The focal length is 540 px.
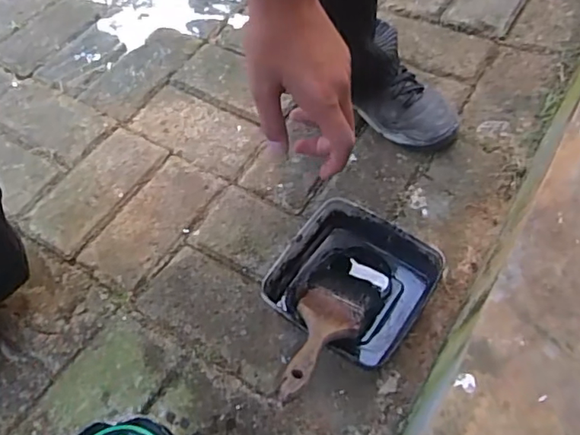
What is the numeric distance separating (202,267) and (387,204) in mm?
252

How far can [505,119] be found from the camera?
2.514 feet

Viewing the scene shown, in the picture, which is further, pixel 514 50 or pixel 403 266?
pixel 514 50

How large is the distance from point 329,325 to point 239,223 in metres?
0.217

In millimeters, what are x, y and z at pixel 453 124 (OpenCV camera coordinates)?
(213, -122, 709)

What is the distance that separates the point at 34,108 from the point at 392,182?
0.576 metres

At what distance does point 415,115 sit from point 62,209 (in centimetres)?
50.0

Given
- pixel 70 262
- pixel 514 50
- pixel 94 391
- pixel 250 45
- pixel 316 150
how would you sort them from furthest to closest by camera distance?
pixel 514 50, pixel 70 262, pixel 94 391, pixel 316 150, pixel 250 45

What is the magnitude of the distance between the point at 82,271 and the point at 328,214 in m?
0.321

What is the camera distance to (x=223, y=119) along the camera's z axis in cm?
81.8

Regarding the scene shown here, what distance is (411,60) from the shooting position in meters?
0.869

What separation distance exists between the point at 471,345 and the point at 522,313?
2.02 inches

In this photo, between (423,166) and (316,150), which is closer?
(316,150)

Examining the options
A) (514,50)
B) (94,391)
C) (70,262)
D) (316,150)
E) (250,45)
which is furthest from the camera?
(514,50)

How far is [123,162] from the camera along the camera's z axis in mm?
785

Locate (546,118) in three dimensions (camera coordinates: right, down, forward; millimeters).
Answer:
(351, -136, 744)

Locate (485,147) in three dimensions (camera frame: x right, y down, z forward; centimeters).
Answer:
(26.8, -9.6, 74.4)

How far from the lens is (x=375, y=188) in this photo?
2.354 feet

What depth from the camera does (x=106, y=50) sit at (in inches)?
36.37

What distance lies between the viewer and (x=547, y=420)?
15.98 inches

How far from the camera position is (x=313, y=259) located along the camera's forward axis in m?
0.674

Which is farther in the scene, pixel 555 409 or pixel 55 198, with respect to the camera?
pixel 55 198

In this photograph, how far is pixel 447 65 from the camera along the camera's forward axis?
829 millimetres
